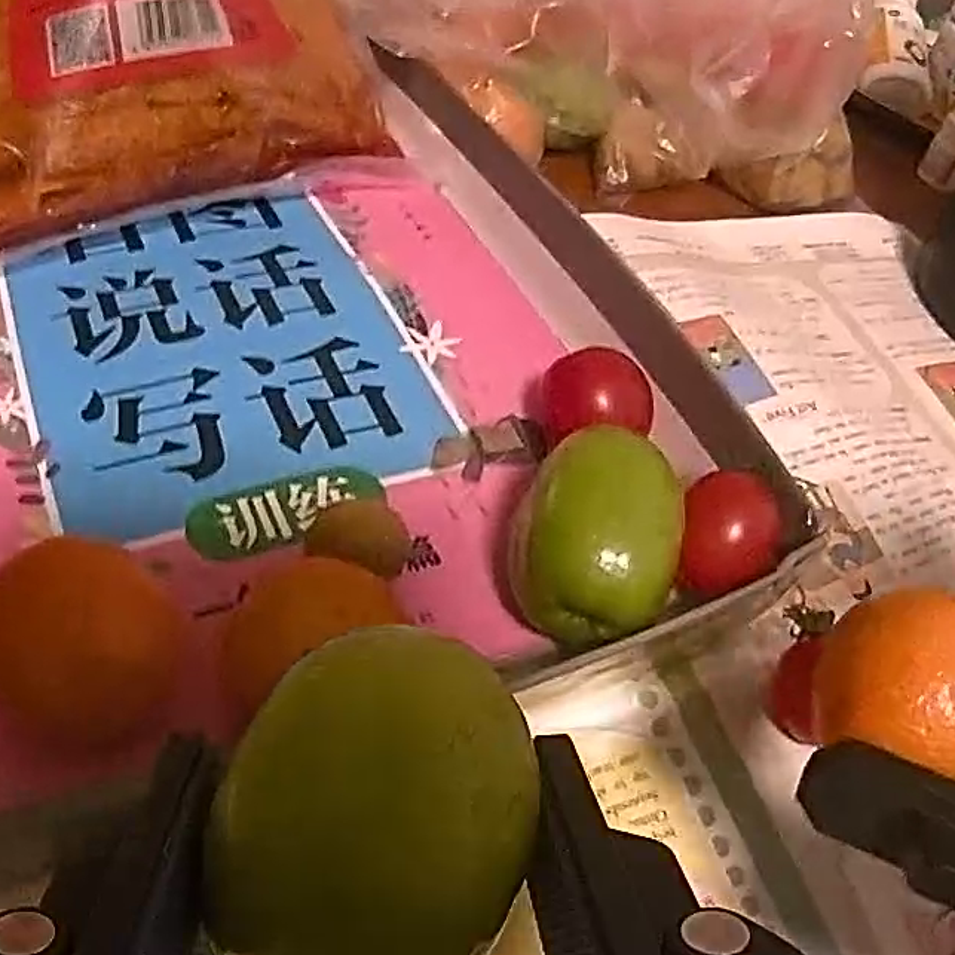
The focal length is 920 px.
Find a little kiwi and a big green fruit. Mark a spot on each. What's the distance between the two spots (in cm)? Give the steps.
Little kiwi: at (361, 533), depth ≈ 20.5 cm
Big green fruit: at (373, 828), depth ≈ 9.3 cm
Offset across the image ≈ 3.0 cm
Depth offset = 20.5 − 9.3 = 11.2 cm
Total distance = √(offset across the image² + depth offset²) = √(3.0² + 11.2²) = 11.6 cm
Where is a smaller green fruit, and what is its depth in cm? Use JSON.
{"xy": [597, 533], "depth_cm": 19.2}
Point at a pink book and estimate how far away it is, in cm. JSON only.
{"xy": [233, 386], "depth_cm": 25.1}
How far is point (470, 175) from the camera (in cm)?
32.3
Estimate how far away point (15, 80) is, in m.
0.251
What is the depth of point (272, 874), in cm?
9.2
